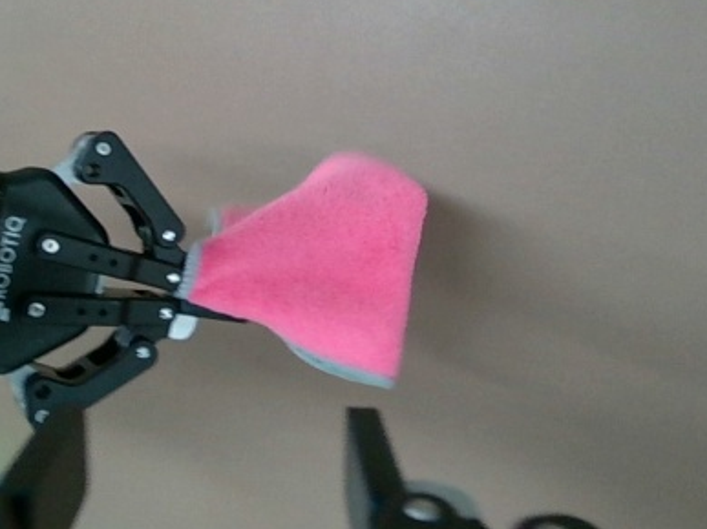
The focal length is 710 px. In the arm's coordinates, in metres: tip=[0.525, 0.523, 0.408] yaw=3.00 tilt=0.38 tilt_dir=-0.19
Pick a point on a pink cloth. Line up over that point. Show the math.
Pink cloth: pixel (333, 263)
Going straight down, the gripper lands at: (392, 262)
Offset right in the picture: about -0.024 m
Offset up in the picture: about 0.002 m
Picture right, in the arm's axes = (cos(yaw), sin(yaw)) = (cos(3.00), sin(3.00)) = (-0.990, 0.141)
Picture up, in the arm's axes = (-sin(yaw), cos(yaw)) = (-0.141, -0.990)
Move = offset right * picture right + offset up * picture up = -0.024 * (-0.990, 0.141) + 0.002 * (-0.141, -0.990) = (0.023, -0.005) m
Goal = tip + move = (0.525, 0.523) + (0.023, -0.005) = (0.548, 0.518) m
Distance to move = sqrt(0.023^2 + (-0.005)^2) = 0.024 m
Lined up before the move (within 0.02 m)? 0.024 >= 0.02, so no
